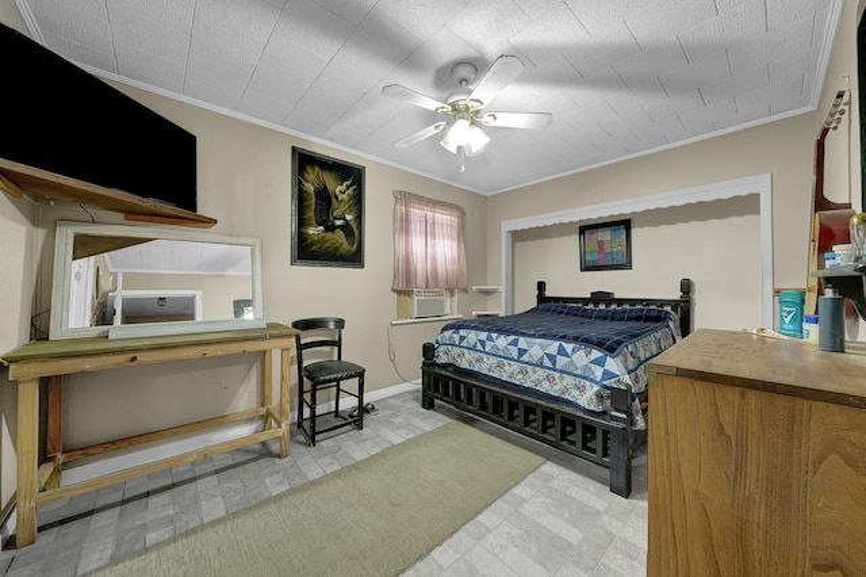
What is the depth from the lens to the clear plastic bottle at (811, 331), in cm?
126.6
